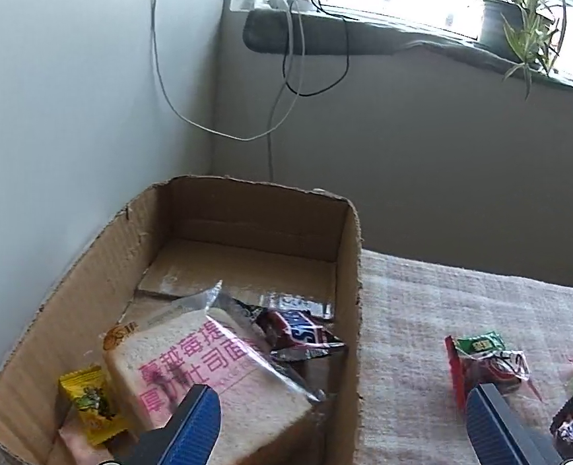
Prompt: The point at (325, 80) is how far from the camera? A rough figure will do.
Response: Estimated at 67 centimeters.

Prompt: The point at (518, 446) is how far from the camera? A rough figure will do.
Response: Estimated at 7 centimeters.

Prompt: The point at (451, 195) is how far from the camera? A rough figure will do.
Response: Estimated at 74 centimeters.

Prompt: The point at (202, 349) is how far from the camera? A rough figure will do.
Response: Estimated at 20 centimeters.

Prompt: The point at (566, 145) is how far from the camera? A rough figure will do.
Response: Estimated at 64 centimeters.

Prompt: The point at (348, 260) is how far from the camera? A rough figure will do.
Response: Estimated at 29 centimeters.

